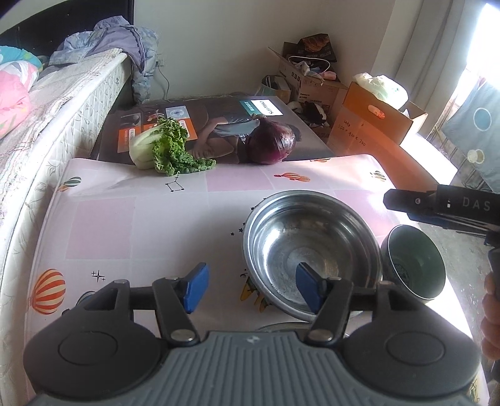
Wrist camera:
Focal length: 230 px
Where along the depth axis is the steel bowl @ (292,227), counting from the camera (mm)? 294 mm.
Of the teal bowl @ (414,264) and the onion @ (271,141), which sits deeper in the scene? I think the onion.
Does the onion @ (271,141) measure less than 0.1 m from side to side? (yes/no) yes
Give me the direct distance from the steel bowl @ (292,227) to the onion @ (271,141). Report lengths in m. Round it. Approximately 0.19 m.
